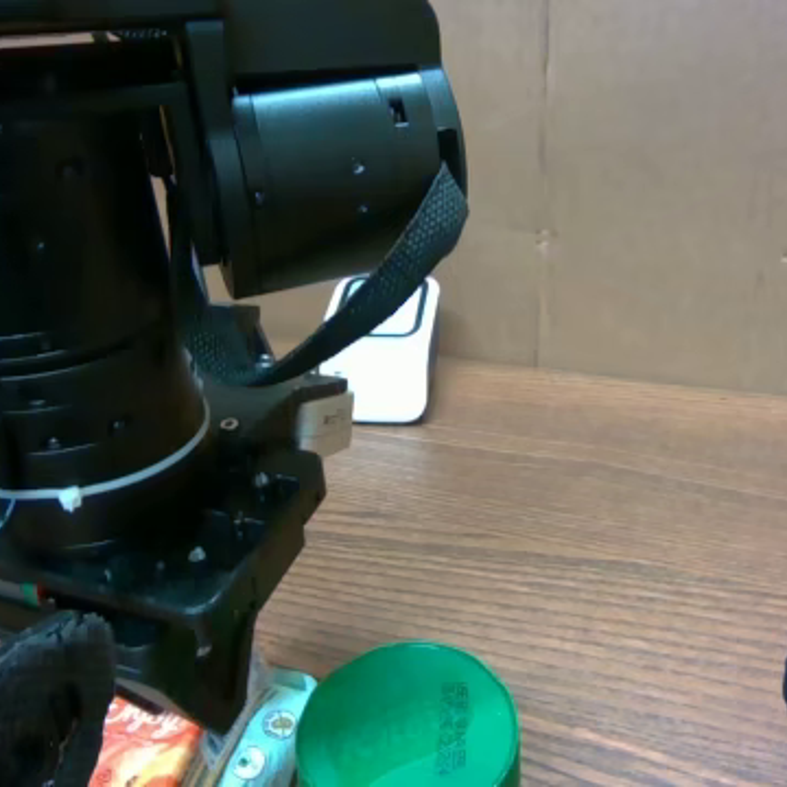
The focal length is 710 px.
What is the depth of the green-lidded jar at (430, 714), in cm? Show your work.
True span: about 6.3 cm
Edge pixels: (304, 714), (517, 714)
Apparent span = 517 - 304 = 213 px
Depth = focal length * true span / apparent span = 710 * 6.3 / 213 = 21.0 cm
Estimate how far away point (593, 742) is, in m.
0.294
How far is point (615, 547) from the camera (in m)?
0.410
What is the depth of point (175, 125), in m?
0.145
